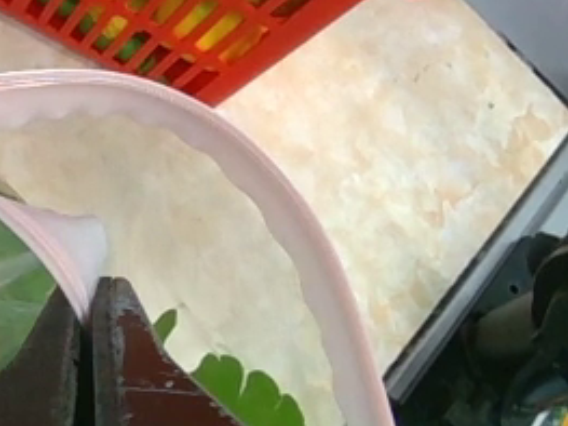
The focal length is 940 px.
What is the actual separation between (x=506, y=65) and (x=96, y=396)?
704 millimetres

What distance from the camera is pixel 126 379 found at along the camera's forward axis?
101 mm

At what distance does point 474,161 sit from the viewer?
0.696 metres

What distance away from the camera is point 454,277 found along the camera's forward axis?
63.8 centimetres

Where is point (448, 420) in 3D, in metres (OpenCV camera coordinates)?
(0.089, 0.117, 0.563)

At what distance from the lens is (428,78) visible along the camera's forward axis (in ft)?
2.327

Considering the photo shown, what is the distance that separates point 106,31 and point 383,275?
230 millimetres

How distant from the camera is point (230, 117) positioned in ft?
1.939

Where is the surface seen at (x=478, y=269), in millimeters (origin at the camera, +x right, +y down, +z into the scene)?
(122, 36, 647)

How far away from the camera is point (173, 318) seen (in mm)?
513

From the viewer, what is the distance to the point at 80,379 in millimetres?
106

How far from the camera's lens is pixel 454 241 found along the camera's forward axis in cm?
65.0

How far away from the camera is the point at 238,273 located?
54.4 centimetres

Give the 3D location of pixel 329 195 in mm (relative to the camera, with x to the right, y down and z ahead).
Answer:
(26, -11, 610)

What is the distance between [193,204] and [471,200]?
224 mm

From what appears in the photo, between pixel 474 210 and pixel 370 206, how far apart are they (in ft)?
0.282
